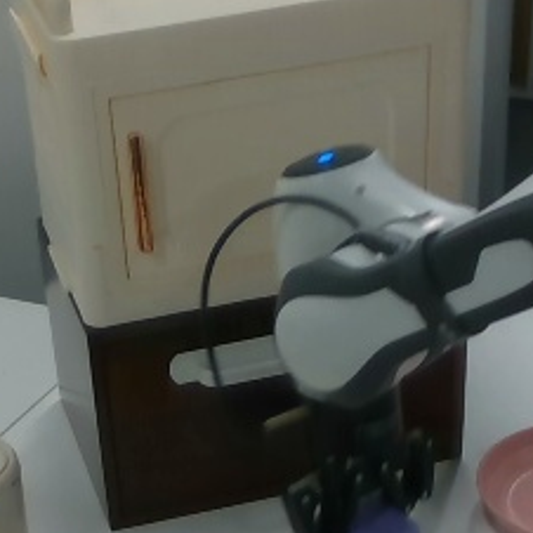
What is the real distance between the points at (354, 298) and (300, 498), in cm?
25.8
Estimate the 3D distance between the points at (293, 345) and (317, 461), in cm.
21.1
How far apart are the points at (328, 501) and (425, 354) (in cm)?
24.3
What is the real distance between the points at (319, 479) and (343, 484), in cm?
2.1
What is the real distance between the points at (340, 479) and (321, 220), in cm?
22.5
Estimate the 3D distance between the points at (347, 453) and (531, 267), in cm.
32.2
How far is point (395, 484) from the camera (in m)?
1.15
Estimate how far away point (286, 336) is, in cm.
93.6
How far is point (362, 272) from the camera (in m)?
0.90
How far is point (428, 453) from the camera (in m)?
1.16
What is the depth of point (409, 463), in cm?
118.1
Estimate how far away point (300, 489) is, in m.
1.12
